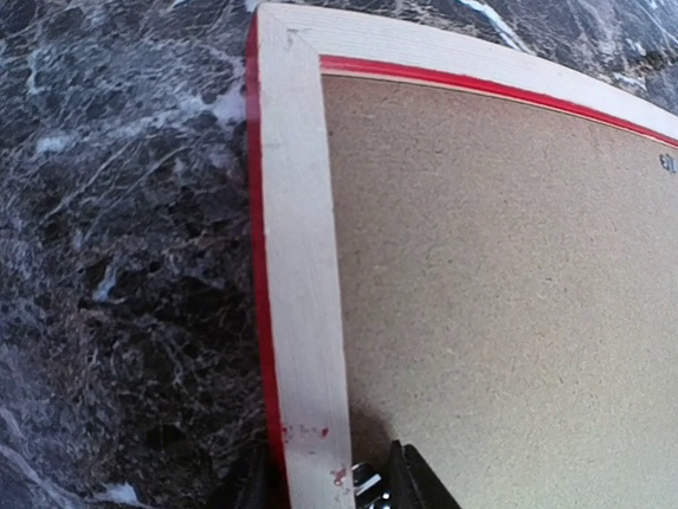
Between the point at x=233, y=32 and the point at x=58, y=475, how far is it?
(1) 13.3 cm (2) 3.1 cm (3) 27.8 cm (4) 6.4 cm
1
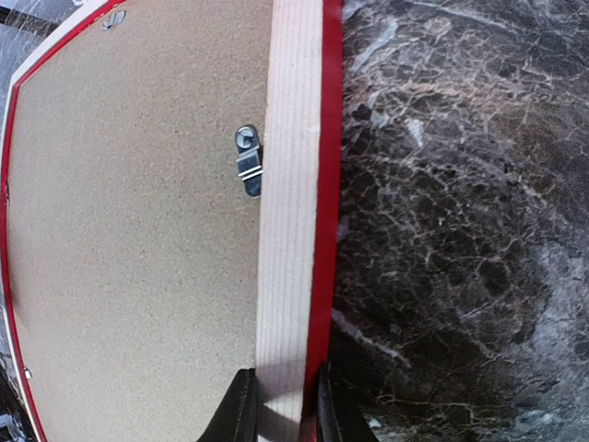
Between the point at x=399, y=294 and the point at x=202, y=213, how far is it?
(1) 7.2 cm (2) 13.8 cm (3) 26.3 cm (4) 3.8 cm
1
